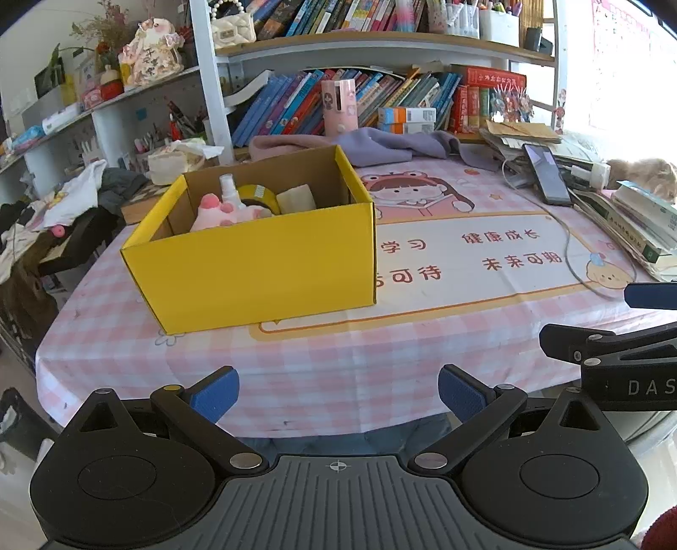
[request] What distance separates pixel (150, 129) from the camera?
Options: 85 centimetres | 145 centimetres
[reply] 85 centimetres
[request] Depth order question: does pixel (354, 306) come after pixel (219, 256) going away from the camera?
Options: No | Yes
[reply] Yes
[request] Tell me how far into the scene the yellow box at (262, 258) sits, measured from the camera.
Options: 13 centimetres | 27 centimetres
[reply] 27 centimetres
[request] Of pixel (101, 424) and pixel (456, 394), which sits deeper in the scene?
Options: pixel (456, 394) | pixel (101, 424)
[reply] pixel (456, 394)
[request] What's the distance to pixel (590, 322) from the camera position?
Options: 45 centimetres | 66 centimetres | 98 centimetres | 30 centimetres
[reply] 30 centimetres
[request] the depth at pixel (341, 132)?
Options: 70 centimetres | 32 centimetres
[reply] 70 centimetres
